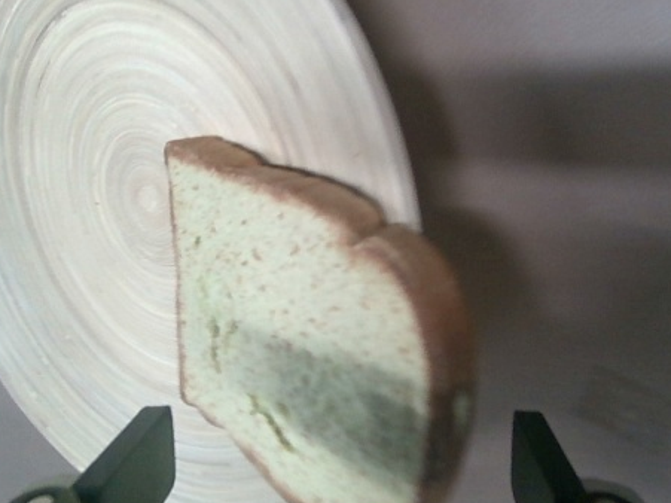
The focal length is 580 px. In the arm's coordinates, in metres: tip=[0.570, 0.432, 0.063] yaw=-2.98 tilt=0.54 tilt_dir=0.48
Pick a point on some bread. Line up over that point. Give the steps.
Bread: at (328, 340)
Going straight down, the gripper lands at: (348, 424)
Error right in the picture: about -0.008 m
Error up in the picture: about 0.023 m
Picture right, in the arm's axes = (cos(yaw), sin(yaw)) = (cos(-2.98), sin(-2.98)) = (-0.987, -0.161)
Picture up, in the arm's axes = (-sin(yaw), cos(yaw)) = (0.161, -0.987)
Move = error right * picture right + error up * picture up = -0.008 * (-0.987, -0.161) + 0.023 * (0.161, -0.987) = (0.012, -0.021) m
Target = tip + move = (0.570, 0.432) + (0.012, -0.021) = (0.582, 0.411) m
Length of the move = sqrt(0.012^2 + (-0.021)^2) = 0.024 m
Lined up already (within 0.02 m)? 0.024 >= 0.02, so no
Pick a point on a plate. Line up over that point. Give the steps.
Plate: at (109, 8)
Going straight down, the gripper lands at: (348, 424)
Error right in the picture: about -0.140 m
Error up in the picture: about 0.121 m
Picture right, in the arm's axes = (cos(yaw), sin(yaw)) = (cos(-2.98), sin(-2.98)) = (-0.987, -0.161)
Picture up, in the arm's axes = (-sin(yaw), cos(yaw)) = (0.161, -0.987)
Move = error right * picture right + error up * picture up = -0.140 * (-0.987, -0.161) + 0.121 * (0.161, -0.987) = (0.158, -0.097) m
Target = tip + move = (0.570, 0.432) + (0.158, -0.097) = (0.728, 0.335) m
Length of the move = sqrt(0.158^2 + (-0.097)^2) = 0.185 m
Lined up already (within 0.02 m)? 0.185 >= 0.02, so no
